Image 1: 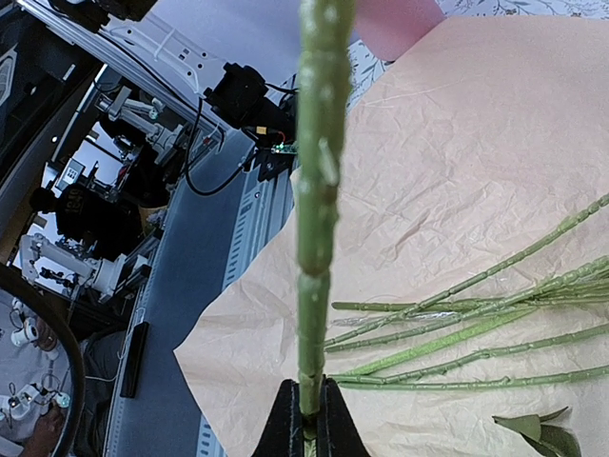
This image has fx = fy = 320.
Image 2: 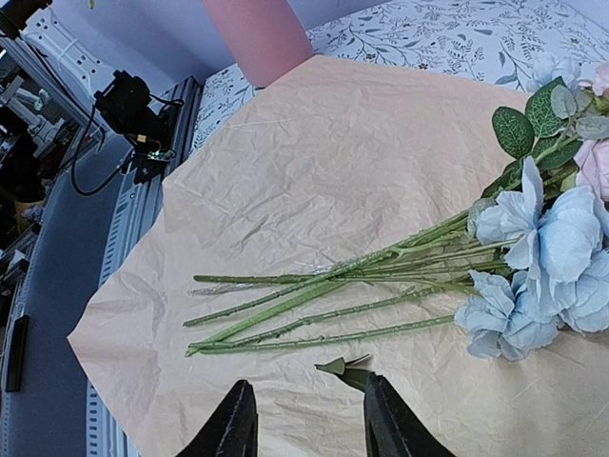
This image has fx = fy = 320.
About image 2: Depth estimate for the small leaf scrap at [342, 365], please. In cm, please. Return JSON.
{"answer_cm": 21}
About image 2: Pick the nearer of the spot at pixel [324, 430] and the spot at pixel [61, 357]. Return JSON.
{"answer": "spot at pixel [324, 430]"}
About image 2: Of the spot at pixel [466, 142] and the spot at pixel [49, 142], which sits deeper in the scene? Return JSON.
{"answer": "spot at pixel [49, 142]"}
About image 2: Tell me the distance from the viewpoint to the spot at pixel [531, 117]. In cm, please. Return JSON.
{"answer_cm": 18}
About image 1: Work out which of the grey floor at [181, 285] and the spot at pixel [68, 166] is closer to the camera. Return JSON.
{"answer": "grey floor at [181, 285]"}
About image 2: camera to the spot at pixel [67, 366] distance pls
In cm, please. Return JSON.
{"answer_cm": 36}
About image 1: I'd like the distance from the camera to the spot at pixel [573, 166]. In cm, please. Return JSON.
{"answer_cm": 17}
